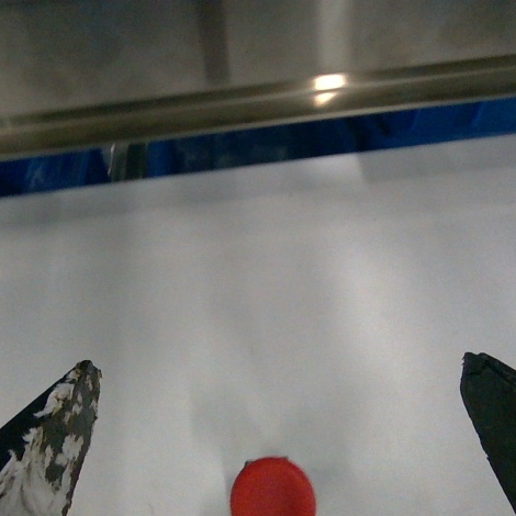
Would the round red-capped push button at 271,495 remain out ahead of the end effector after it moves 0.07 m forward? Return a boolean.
False
